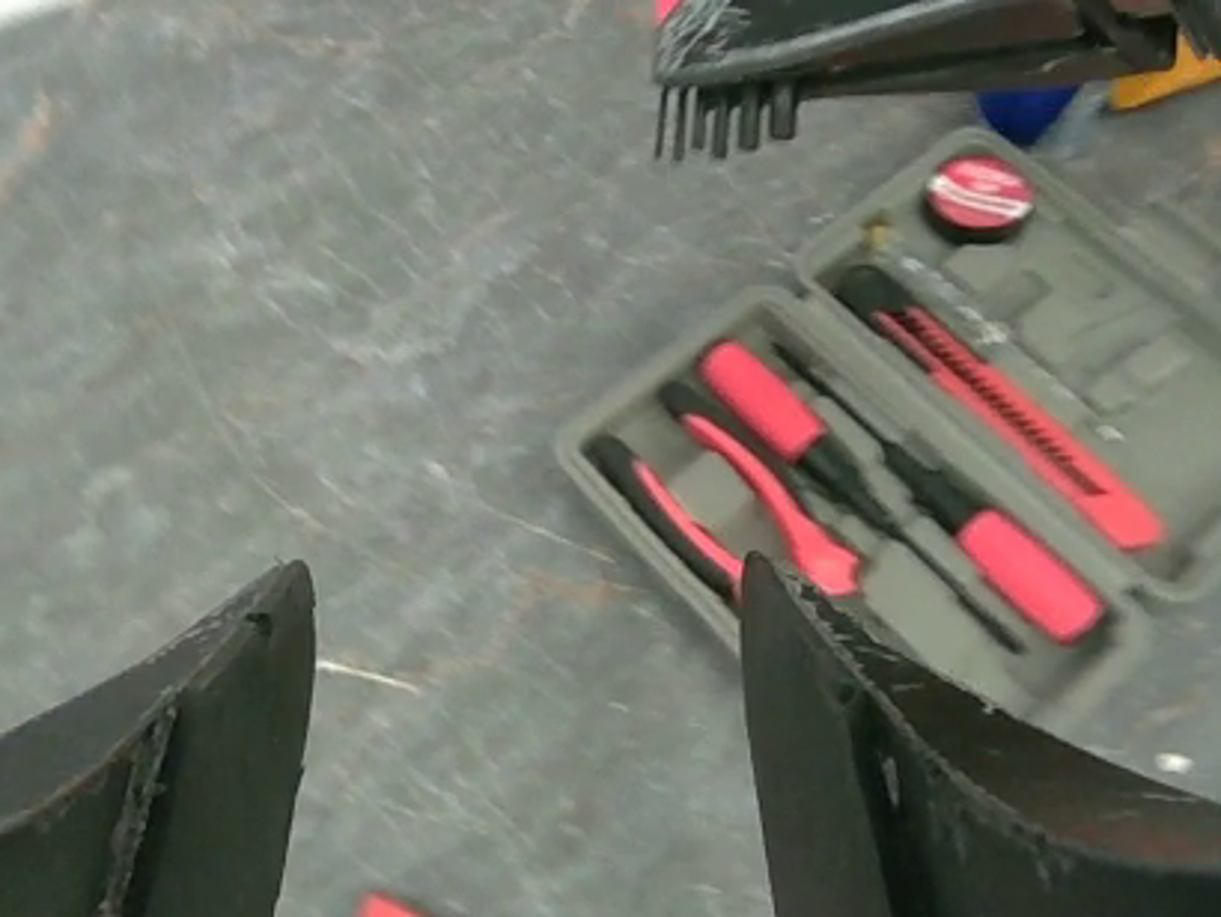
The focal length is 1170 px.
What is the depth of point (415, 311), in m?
0.510
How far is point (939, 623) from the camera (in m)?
0.422
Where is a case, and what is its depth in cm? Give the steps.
Pixel: (1082, 328)
Endpoints: (807, 248), (1134, 665)
Span in the image = √((1134 − 807)² + (665 − 248)²) = 530 px
Real span ≈ 20.7 cm
Depth = focal length × real span ÷ span in the image = 1170 × 20.7 ÷ 530 = 45.7 cm
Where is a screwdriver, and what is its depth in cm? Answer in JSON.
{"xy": [1031, 576], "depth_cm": 42.4}
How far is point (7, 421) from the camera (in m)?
0.492
